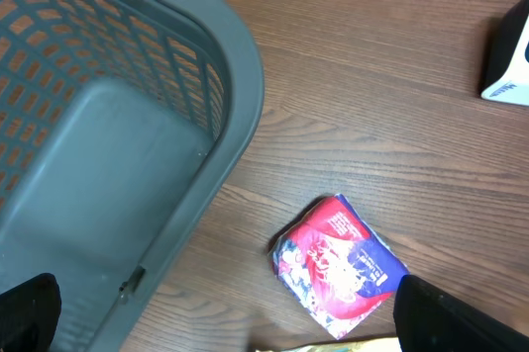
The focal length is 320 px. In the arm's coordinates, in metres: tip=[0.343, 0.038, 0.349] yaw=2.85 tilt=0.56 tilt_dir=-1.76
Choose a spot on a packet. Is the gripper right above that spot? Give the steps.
Packet: pixel (338, 268)
Where the gripper would land: (237, 229)
Offset right in the image ≈ 0.120 m
Offset up in the image ≈ -0.040 m
Image right, in the arm's axes = (cos(yaw), sin(yaw)) = (cos(2.85), sin(2.85)) = (-0.958, 0.287)
Image up, in the arm's axes = (-sin(yaw), cos(yaw)) = (-0.287, -0.958)
Move = offset right * image right + offset up * image up = 0.120 * (-0.958, 0.287) + (-0.040) * (-0.287, -0.958) = (-0.103, 0.073) m
Goal = tip + move = (0.343, 0.038) + (-0.103, 0.073) = (0.240, 0.111) m
Distance to move = sqrt((-0.103)^2 + 0.073^2) = 0.126 m
Lined up (within 0.02 m)? 0.126 >= 0.02, so no
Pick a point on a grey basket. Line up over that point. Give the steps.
Grey basket: pixel (83, 100)
Where the gripper would land: (237, 229)
Offset right in the image ≈ -0.220 m
Offset up in the image ≈ 0.181 m
Image right, in the arm's axes = (cos(yaw), sin(yaw)) = (cos(2.85), sin(2.85)) = (-0.958, 0.287)
Image up, in the arm's axes = (-sin(yaw), cos(yaw)) = (-0.287, -0.958)
Move = offset right * image right + offset up * image up = -0.220 * (-0.958, 0.287) + 0.181 * (-0.287, -0.958) = (0.159, -0.237) m
Goal = tip + move = (0.343, 0.038) + (0.159, -0.237) = (0.502, -0.199) m
Distance to move = sqrt(0.159^2 + (-0.237)^2) = 0.285 m
Lined up before the move (within 0.02 m)? 0.285 >= 0.02, so no
